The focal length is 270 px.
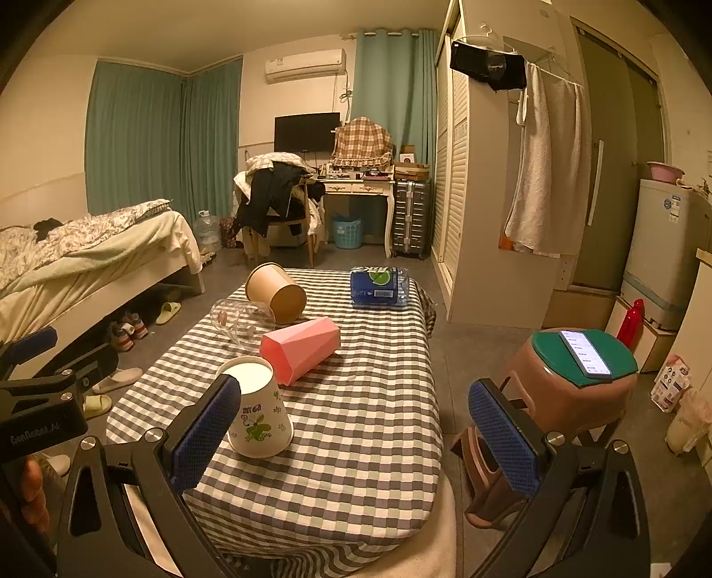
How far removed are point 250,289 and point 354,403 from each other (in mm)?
283

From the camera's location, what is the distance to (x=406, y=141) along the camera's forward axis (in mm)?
2407

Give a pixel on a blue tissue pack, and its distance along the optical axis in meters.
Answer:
(378, 286), 0.501 meters

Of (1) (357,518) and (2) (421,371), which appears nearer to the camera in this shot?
(1) (357,518)

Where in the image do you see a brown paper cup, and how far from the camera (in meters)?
(276, 291), 0.421 meters

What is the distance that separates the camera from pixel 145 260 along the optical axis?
3.845 feet

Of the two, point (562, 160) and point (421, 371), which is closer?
point (421, 371)

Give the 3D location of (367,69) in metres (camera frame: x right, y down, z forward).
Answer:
(0.121, -2.380, 2.107)

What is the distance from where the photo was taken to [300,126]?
2.45 m

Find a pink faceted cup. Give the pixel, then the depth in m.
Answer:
(303,349), 0.318 m

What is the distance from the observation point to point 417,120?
2.28 meters

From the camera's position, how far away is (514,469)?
0.07 meters

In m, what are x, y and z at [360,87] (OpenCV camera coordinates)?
(0.047, -2.188, 2.220)

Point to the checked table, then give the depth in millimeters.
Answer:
(378, 400), 297 millimeters

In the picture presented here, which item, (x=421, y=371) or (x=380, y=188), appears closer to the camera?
(x=421, y=371)

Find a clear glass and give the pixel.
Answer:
(243, 318)

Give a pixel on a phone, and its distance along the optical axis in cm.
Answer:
[587, 352], 41.1 cm

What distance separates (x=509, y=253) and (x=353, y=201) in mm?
1843

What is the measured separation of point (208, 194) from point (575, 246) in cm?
386.2

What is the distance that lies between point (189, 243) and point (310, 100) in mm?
2061

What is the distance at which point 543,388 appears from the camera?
1.333ft

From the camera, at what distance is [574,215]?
104.4 centimetres

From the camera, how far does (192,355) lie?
357 mm
